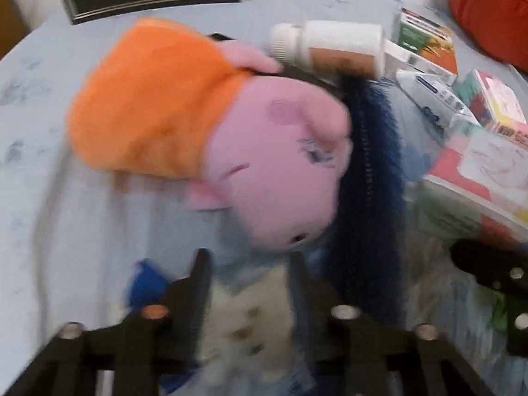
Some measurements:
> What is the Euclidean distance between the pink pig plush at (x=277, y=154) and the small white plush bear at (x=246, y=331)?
0.103 m
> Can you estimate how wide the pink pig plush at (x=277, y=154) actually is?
0.073 m
